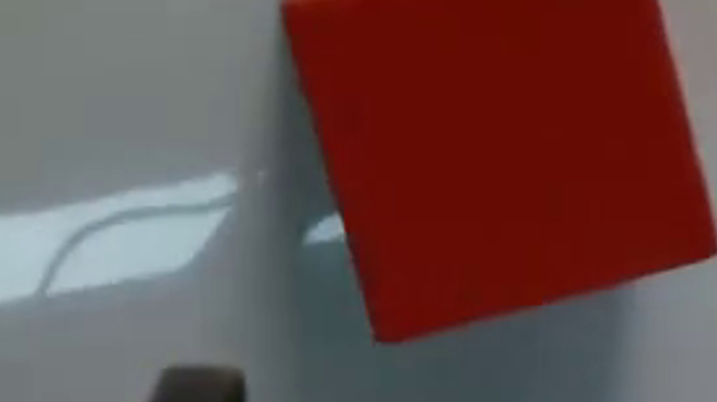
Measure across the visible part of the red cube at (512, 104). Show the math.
Real size ≈ 4.8 cm
Endpoints: (325, 155), (670, 62)
Size in pixels = sqrt((670 - 325)^2 + (155 - 62)^2) = 357 px
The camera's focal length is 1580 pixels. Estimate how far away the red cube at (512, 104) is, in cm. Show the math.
Depth = focal length * real size / size in pixels = 1580 * 4.8 / 357 = 21.2 cm
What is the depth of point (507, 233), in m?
0.218
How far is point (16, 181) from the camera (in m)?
0.270
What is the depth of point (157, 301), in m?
0.273
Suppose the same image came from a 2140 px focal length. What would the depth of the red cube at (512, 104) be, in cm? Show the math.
Depth = focal length * real size / size in pixels = 2140 * 4.8 / 357 = 28.8 cm
